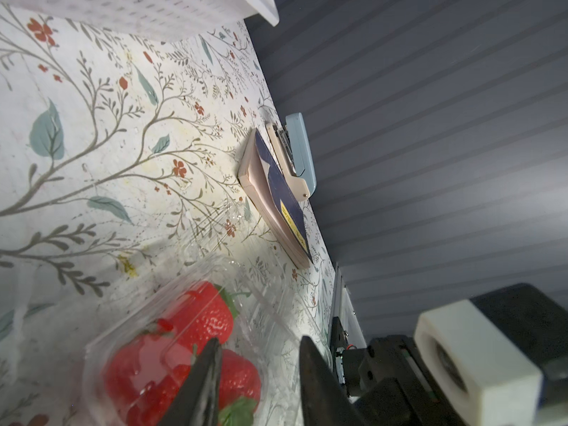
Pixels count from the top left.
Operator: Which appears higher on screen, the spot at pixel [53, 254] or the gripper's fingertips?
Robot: The spot at pixel [53, 254]
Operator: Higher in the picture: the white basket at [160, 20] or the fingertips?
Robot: The white basket at [160, 20]
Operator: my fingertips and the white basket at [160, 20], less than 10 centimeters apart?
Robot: Nope
